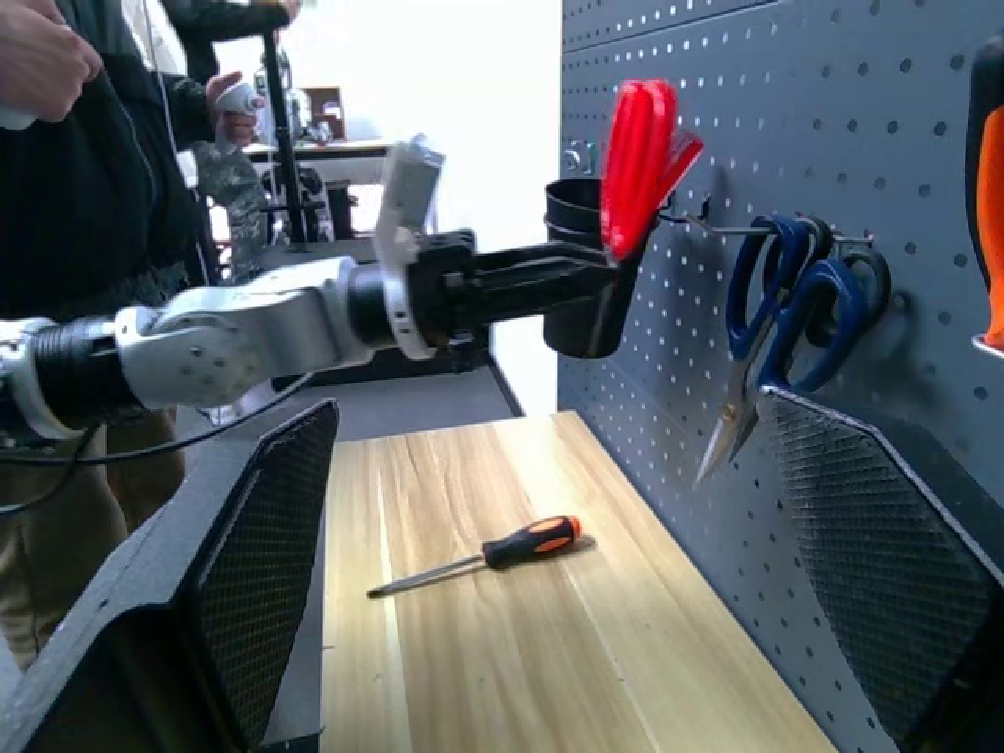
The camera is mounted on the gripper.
the red-handled scissors grasp width	2.0 inches.
deeper of the slim screwdriver at (x=545, y=537) and the red-handled scissors	The slim screwdriver.
the red-handled scissors max extent	4.1 inches.
distance from the red-handled scissors at (x=650, y=157) to the slim screwdriver at (x=545, y=537)	11.9 inches.
